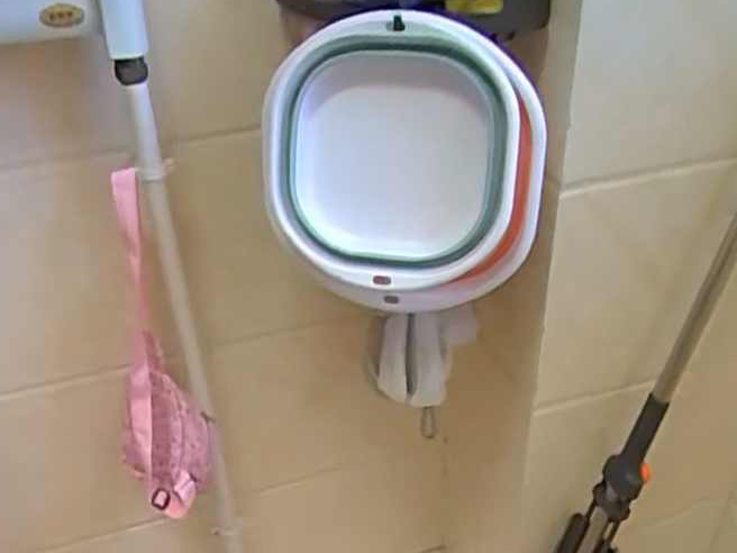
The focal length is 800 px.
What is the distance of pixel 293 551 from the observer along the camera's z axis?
4.338 feet

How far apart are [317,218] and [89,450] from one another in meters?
0.535

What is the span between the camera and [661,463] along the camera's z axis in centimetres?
112.5

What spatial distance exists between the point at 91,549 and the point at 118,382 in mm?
305

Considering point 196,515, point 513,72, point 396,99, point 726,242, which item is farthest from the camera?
point 196,515

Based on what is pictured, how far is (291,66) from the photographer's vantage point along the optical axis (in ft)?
2.203

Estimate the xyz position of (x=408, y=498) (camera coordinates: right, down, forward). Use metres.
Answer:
(0.066, 0.370, 1.326)

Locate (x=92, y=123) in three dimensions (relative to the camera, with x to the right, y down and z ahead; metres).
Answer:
(-0.293, -0.163, 0.852)

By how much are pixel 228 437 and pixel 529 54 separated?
0.722m

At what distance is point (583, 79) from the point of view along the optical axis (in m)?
0.687

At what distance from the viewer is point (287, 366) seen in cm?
110.3

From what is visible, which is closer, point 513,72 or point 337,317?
point 513,72

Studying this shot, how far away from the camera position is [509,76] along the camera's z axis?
66.0 cm

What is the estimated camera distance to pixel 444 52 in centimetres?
65.8

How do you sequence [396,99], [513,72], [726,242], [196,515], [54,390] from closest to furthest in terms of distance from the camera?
[513,72]
[396,99]
[726,242]
[54,390]
[196,515]

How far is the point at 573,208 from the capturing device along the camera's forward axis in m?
0.772

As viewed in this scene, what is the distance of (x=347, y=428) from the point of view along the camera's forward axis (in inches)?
47.34

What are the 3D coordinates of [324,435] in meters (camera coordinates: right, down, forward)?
(-0.067, 0.240, 1.203)

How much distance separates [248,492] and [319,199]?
0.633 m

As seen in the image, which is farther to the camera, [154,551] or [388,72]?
[154,551]

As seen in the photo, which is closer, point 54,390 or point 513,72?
point 513,72

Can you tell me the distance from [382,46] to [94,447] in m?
0.698

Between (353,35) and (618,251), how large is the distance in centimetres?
35.4
